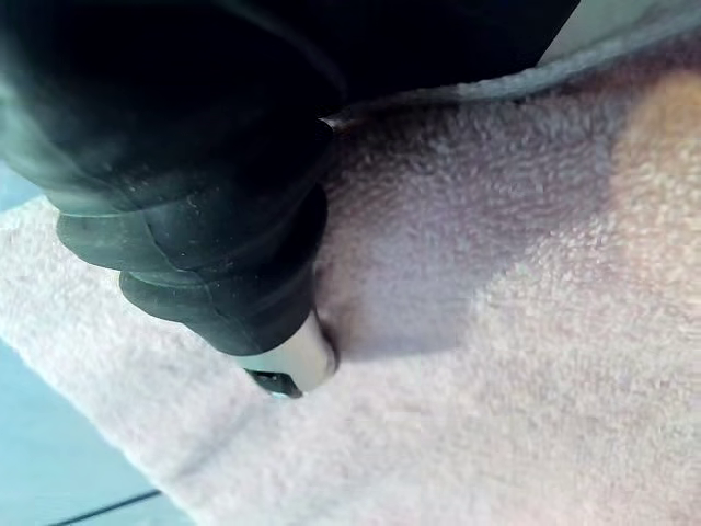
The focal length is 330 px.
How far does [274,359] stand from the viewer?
91 millimetres

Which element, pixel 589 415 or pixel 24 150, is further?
pixel 589 415

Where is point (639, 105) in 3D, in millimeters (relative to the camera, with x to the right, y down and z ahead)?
(73, -42, 81)

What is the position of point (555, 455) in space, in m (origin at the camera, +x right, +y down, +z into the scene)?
(0.081, 0.068, 0.125)

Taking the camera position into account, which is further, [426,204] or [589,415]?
[589,415]

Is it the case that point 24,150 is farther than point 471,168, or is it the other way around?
point 471,168

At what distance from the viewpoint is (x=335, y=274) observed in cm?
11.3

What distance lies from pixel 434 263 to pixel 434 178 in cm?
2.5

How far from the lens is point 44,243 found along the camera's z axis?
0.358 feet

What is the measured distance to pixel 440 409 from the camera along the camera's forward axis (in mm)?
126

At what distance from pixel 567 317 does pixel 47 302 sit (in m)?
0.178

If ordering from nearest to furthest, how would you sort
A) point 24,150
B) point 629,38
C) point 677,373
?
point 24,150
point 629,38
point 677,373

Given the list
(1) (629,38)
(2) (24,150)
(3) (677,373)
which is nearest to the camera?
(2) (24,150)

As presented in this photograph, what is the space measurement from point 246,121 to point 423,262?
65 mm

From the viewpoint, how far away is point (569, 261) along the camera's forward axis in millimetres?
95

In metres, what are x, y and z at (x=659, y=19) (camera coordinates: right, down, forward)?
(0.073, -0.059, 0.073)

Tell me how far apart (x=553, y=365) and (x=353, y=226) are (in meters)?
0.082

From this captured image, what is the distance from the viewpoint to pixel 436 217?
0.092 m

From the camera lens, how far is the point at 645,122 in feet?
0.270

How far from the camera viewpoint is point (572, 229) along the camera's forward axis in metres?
0.092

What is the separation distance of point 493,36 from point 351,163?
0.134 feet

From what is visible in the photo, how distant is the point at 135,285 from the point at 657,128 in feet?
0.423

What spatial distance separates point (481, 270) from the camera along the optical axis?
0.323 ft
